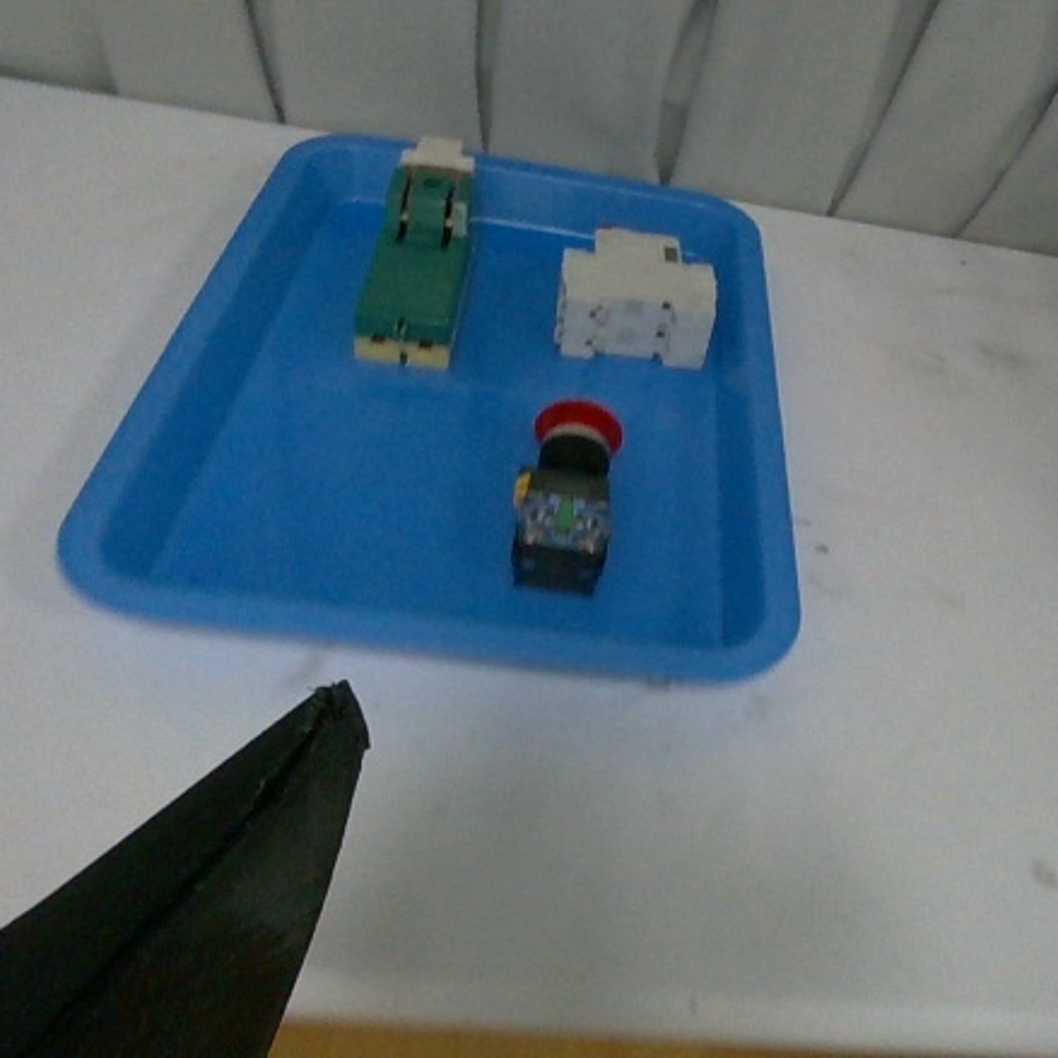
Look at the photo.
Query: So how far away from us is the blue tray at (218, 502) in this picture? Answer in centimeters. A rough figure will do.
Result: 38cm
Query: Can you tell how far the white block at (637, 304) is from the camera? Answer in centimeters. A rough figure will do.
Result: 46cm
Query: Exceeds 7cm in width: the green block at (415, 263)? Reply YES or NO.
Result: NO
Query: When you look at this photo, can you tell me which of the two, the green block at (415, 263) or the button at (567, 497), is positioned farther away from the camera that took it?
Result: the green block
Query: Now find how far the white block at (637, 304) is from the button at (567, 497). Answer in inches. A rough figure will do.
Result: 5in
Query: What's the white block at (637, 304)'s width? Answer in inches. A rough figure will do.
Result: 3in
